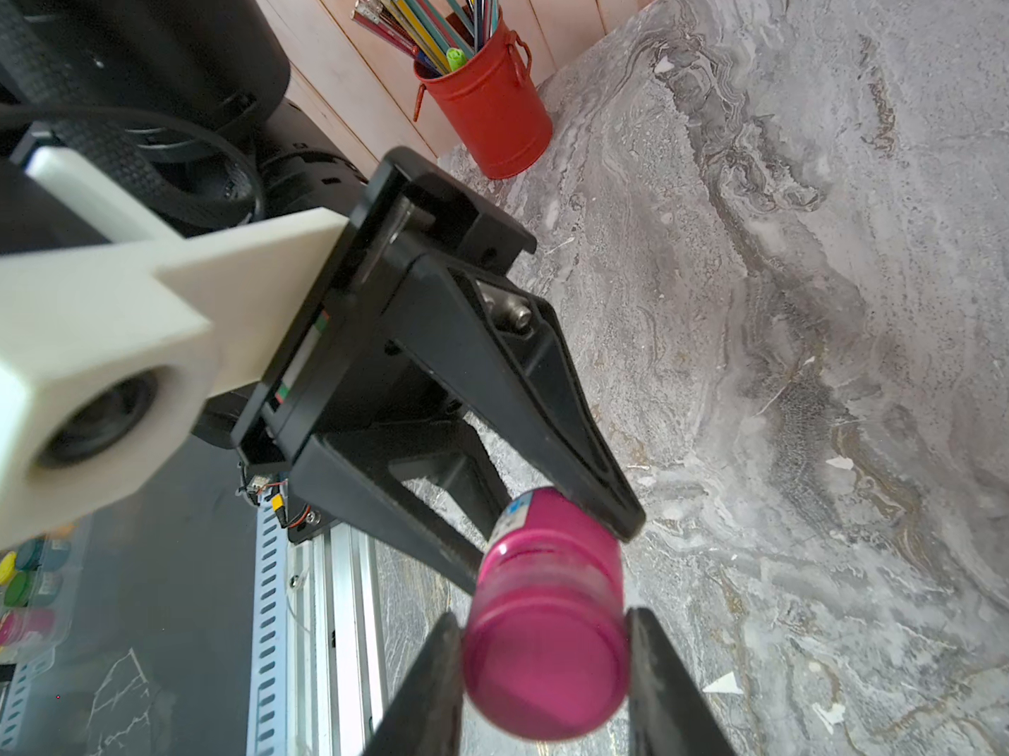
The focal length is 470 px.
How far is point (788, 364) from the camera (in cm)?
30.5
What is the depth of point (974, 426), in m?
0.251
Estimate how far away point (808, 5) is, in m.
0.419
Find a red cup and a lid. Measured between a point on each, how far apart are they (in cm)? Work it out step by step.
Red cup: at (489, 103), depth ≈ 44.1 cm
Lid: at (5, 573), depth ≈ 54.6 cm
Offset in the image plane ≈ 73.1 cm
Depth offset = 54.6 - 44.1 = 10.5 cm
Distance = √(offset in the image plane² + depth offset²) = √(73.1² + 10.5²) = 73.9 cm
